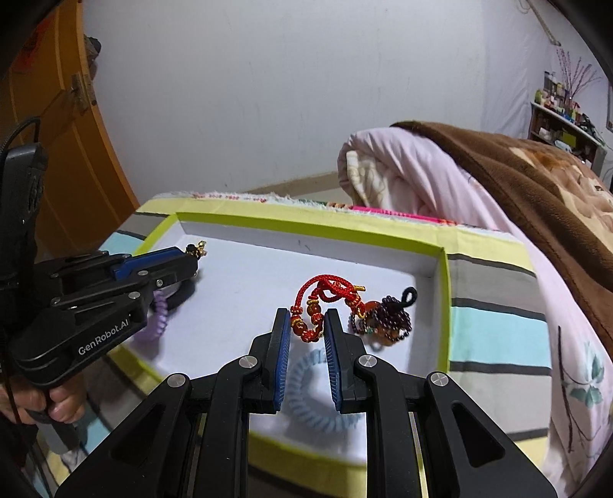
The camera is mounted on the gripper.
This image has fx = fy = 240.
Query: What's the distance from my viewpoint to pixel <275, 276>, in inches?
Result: Depth: 7.8 inches.
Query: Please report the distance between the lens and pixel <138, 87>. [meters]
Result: Pixel <138, 87> sits about 0.675 meters away.
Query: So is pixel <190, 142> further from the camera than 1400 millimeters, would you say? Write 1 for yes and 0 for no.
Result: 0
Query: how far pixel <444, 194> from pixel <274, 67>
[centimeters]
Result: Looks like 94.5 centimeters.
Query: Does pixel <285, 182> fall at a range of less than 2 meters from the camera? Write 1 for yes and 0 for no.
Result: 1
